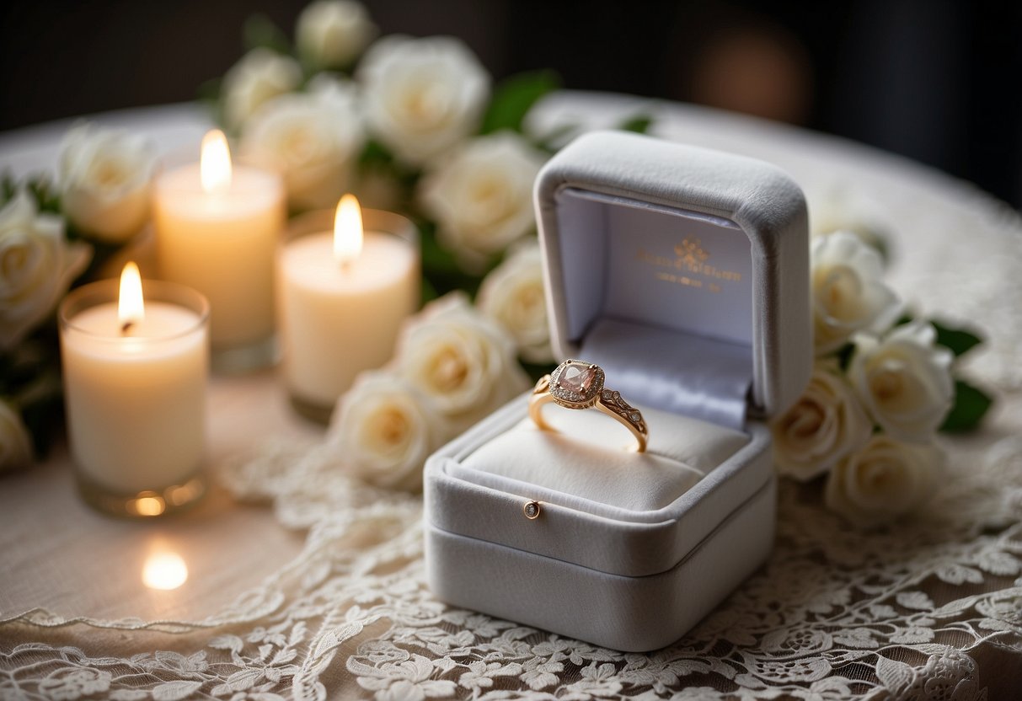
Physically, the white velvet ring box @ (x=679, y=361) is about 4 in in length.
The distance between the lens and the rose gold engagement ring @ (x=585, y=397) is 14 in.
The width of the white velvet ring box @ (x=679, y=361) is 2 in.
